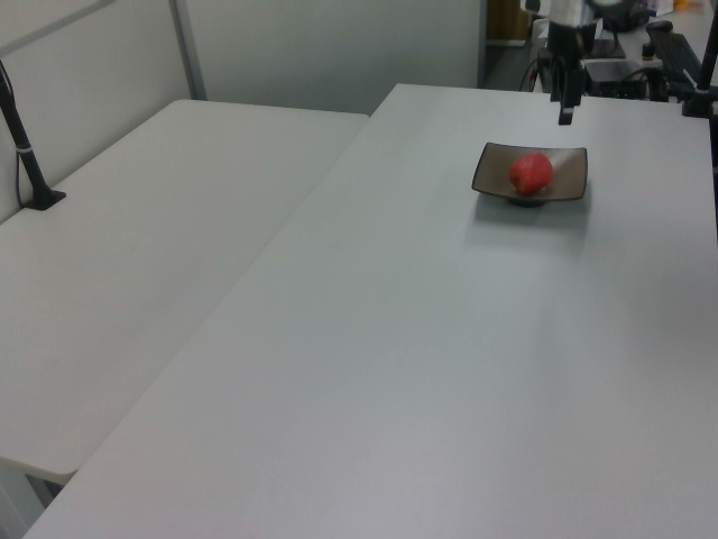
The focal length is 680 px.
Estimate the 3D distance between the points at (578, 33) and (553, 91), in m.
0.155
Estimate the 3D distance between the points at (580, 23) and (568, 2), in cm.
3.8
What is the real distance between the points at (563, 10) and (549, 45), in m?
0.072
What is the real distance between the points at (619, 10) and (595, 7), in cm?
3.4
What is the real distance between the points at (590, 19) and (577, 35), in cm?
3.4
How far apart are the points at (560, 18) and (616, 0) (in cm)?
15.4
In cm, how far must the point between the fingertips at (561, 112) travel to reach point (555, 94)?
4.6
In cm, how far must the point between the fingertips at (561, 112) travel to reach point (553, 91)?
4.9
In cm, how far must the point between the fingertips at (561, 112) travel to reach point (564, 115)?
6.2
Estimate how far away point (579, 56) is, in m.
1.117
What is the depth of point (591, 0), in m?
0.955
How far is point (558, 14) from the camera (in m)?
1.081
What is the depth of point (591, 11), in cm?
106.7
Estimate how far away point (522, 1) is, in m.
1.135
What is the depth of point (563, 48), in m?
1.113
